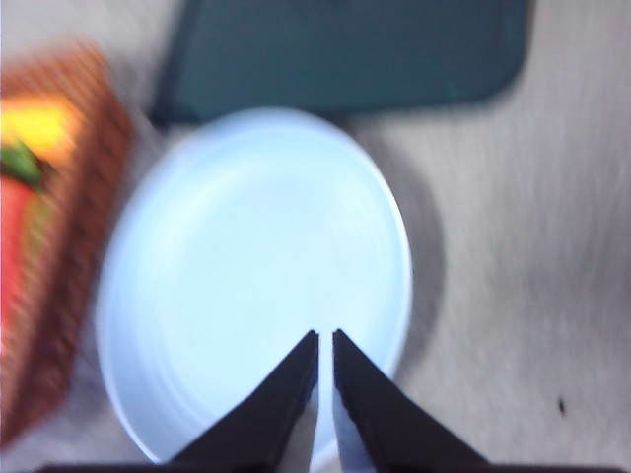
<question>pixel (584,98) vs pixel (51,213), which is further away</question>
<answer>Pixel (51,213), it's more distant.</answer>
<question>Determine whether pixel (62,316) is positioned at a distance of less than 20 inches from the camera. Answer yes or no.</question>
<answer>Yes</answer>
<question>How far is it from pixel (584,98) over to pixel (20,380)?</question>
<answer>It's about 13.1 inches.</answer>
